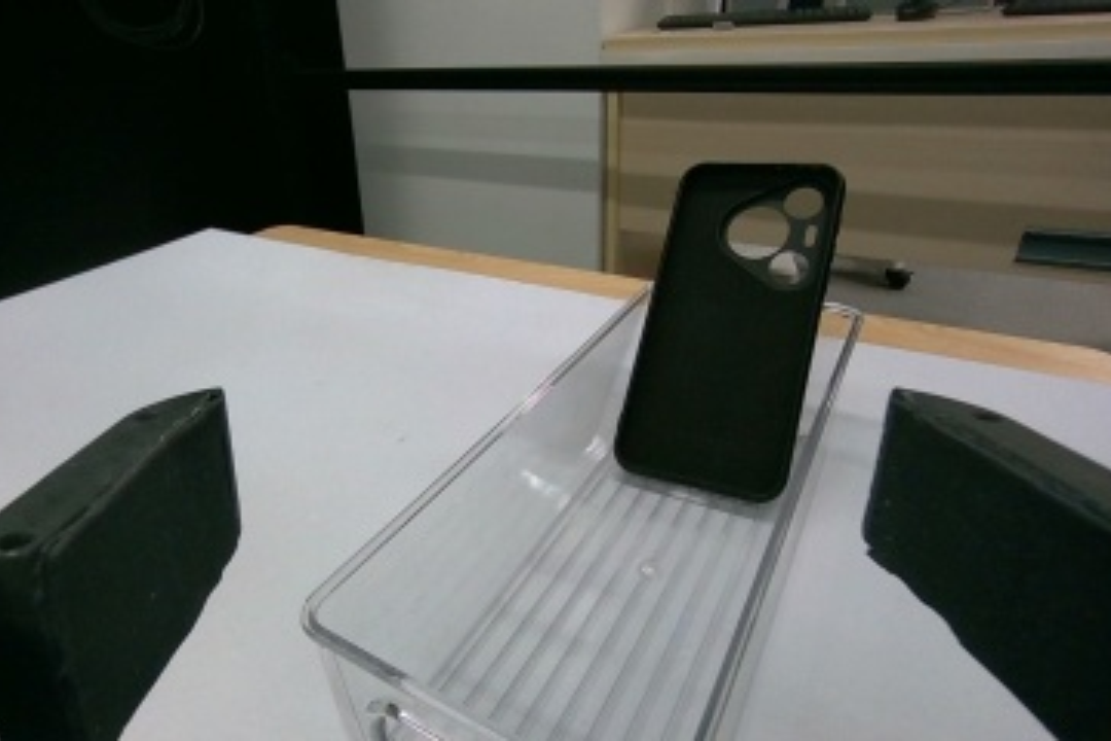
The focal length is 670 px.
**Question:** Does the black phone case stretch wider than 17 centimetres? Answer yes or no.
**Answer:** no

